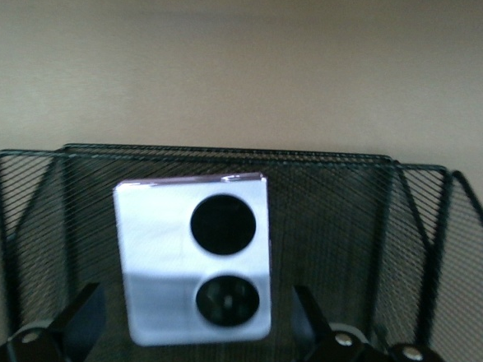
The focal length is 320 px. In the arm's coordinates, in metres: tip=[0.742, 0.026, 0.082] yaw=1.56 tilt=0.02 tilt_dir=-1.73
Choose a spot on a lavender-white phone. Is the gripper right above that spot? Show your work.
Lavender-white phone: pixel (193, 258)
Spot straight below the gripper: (200, 293)
Error right in the image ≈ -0.002 m
Error up in the image ≈ 0.020 m
Image right, in the arm's axes = (cos(yaw), sin(yaw)) = (cos(1.56), sin(1.56)) = (0.011, 1.000)
Image up, in the arm's axes = (-sin(yaw), cos(yaw)) = (-1.000, 0.011)
Move = error right × image right + error up × image up = -0.002 × (0.011, 1.000) + 0.020 × (-1.000, 0.011) = (-0.020, -0.002) m
New position = tip + move = (0.742, 0.026) + (-0.020, -0.002) = (0.722, 0.024) m
Distance to move = √((-0.020)² + (-0.002)²) = 0.02010 m
Lined up (within 0.02 m)? 0.02010 ≥ 0.02, so no
